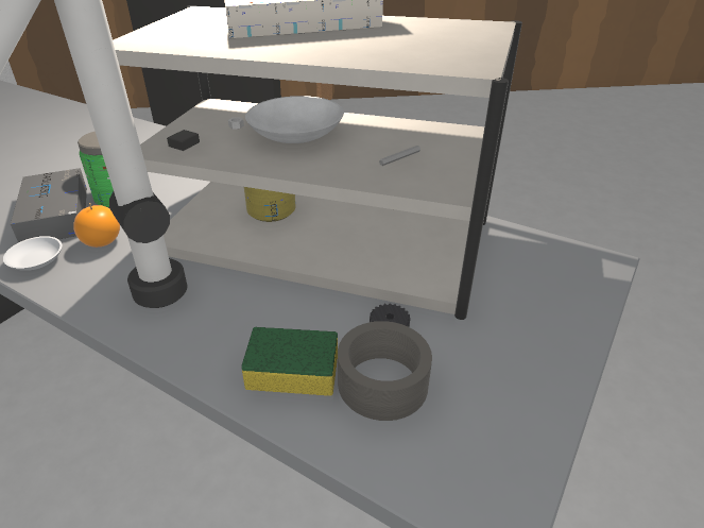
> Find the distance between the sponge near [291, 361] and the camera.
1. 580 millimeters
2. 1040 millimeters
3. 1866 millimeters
1. 580 millimeters
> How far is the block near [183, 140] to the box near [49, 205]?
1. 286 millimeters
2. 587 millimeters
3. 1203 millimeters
1. 286 millimeters
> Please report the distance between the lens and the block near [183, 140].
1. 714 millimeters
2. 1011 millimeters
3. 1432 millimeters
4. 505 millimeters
1. 714 millimeters
